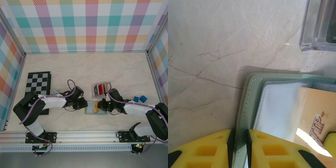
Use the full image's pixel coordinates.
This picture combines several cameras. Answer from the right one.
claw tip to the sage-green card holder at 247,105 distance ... 23 mm
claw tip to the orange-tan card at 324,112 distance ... 76 mm
